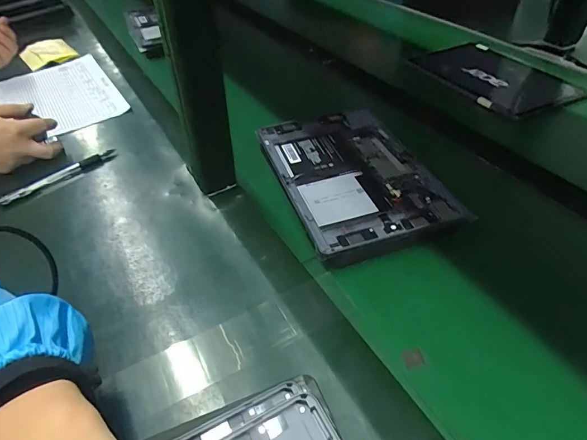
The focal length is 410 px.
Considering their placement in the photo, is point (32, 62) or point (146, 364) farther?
point (32, 62)

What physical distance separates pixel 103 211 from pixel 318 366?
0.338 meters

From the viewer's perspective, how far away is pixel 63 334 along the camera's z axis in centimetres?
26.5

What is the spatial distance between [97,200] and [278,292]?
29.2 centimetres

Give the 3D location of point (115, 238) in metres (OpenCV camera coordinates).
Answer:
(-0.207, 0.021, 0.472)

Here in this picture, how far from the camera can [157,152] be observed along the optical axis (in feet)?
1.950

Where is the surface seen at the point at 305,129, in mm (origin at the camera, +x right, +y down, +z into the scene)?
(16, -129, 593)

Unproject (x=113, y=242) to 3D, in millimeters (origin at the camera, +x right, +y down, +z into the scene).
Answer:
(-207, 26, 467)

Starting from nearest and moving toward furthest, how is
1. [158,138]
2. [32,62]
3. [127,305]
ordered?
[127,305]
[158,138]
[32,62]

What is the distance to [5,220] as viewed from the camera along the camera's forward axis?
54.4 centimetres

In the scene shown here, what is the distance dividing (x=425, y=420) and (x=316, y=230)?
0.202 metres

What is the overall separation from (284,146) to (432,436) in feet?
1.243

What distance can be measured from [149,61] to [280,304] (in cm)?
77.2

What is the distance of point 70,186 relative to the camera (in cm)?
57.3

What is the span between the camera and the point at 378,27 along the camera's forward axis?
3.835 feet

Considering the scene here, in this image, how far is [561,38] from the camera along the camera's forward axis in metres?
0.812

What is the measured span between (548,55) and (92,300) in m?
0.912

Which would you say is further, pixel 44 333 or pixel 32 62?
pixel 32 62

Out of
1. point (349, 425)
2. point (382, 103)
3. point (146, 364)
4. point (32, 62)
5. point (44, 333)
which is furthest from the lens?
point (32, 62)

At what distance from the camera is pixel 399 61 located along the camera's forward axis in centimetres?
128.0

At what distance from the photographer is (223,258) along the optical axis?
43.3 centimetres

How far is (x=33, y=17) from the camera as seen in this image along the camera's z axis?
1.653 m

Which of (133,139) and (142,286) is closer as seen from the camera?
(142,286)
